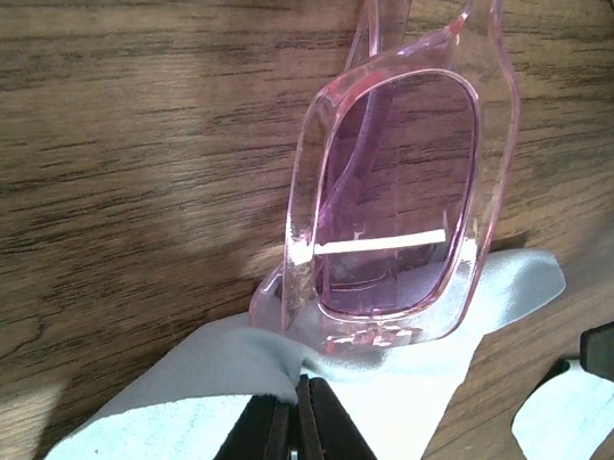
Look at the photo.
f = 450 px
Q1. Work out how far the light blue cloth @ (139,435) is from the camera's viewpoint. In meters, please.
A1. roughly 0.10m

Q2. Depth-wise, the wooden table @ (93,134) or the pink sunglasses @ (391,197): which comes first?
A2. the wooden table

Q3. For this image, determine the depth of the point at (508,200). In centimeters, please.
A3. roughly 15cm

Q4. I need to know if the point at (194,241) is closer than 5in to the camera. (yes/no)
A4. yes

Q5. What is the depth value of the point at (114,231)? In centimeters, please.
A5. roughly 8cm

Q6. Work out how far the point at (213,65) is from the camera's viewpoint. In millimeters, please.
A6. roughly 83mm

